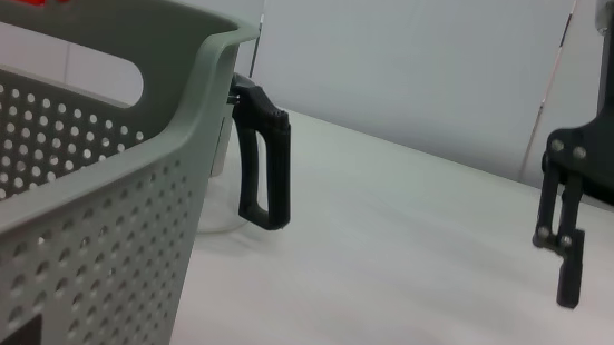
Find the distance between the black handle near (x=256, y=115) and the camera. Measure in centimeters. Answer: ~50.1 cm
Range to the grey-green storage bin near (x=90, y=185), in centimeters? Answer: ~19.9 cm
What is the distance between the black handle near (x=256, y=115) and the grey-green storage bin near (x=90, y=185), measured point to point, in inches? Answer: ~11.9 in
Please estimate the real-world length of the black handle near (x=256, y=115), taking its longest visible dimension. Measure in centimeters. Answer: ~11.1 cm
